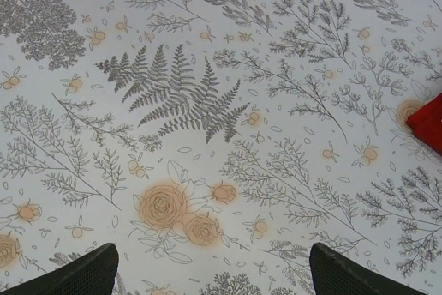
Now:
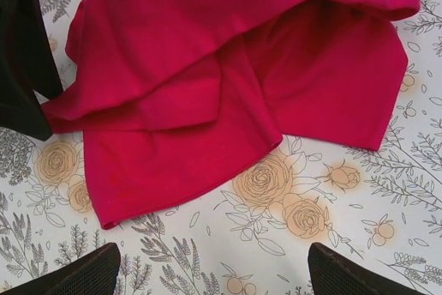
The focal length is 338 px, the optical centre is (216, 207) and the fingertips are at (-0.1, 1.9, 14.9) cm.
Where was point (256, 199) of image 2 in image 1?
[161, 222]
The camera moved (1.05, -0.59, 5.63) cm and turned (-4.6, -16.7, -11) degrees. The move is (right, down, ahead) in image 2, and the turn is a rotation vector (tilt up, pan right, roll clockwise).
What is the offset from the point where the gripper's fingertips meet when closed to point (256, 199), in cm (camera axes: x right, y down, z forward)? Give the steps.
In image 1: (161, 222)
Lens distortion: small
Corrected for the turn = (161, 222) rotated by (4.6, 16.7, 11) degrees = (260, 194)
Disparity in y = 194 - 199 = -5 px, too small to triangulate
Depth ≈ 24.1 cm
Right of the camera = (x - centre x) × depth / focal length = (256 - 216) × 24.1 / 338 = 2.9 cm
Down from the camera = (y - centre y) × depth / focal length = (199 - 207) × 24.1 / 338 = -0.6 cm
Offset = (right, down, depth) - fingertips = (2.9, -0.6, 24.1) - (-0.1, 1.9, 14.9) = (3.0, -2.5, 9.2) cm
Would the fingertips close on that exact spot? no
